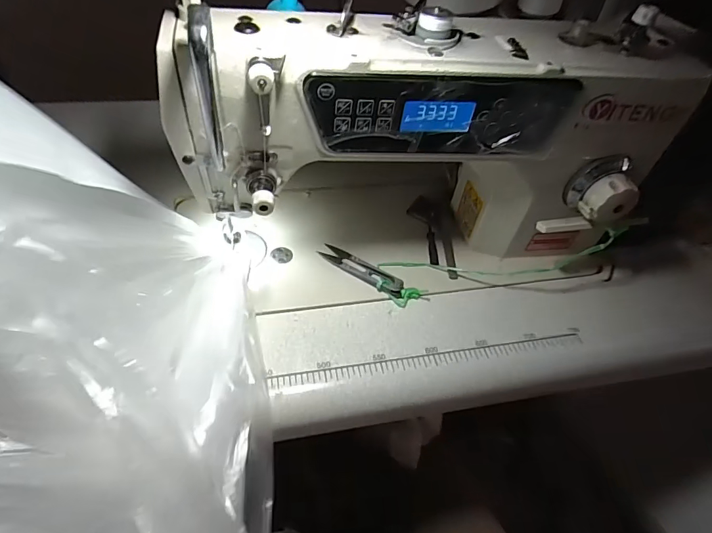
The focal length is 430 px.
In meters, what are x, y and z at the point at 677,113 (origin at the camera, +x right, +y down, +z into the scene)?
(0.268, -0.127, 0.362)

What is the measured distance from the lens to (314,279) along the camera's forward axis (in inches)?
17.40

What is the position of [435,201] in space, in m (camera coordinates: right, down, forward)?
(0.094, -0.077, 0.517)

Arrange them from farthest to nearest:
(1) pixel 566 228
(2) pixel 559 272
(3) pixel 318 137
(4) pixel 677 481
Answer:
(4) pixel 677 481
(2) pixel 559 272
(1) pixel 566 228
(3) pixel 318 137

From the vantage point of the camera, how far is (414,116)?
33.1 cm

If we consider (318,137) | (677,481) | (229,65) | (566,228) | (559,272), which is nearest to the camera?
(229,65)

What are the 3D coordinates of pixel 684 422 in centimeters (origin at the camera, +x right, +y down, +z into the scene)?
(51.9, 24.6, 68.6)

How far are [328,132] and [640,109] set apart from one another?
25.8cm

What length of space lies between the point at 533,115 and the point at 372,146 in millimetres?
127

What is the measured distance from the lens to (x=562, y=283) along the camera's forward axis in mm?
459

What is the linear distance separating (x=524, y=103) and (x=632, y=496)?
774mm

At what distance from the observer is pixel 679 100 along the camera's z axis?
1.160 ft

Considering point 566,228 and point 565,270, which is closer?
point 566,228

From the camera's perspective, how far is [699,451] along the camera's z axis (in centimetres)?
66.6

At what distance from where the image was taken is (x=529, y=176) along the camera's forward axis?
405mm

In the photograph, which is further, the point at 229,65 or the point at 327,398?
the point at 327,398

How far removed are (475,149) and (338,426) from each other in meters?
0.257

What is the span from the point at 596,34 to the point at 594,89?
0.047 m

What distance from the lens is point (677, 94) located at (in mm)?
351

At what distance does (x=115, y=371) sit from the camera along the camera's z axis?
0.877 ft

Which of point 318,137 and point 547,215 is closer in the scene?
point 318,137

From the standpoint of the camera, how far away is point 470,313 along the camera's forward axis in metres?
0.432

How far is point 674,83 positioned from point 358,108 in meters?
0.255
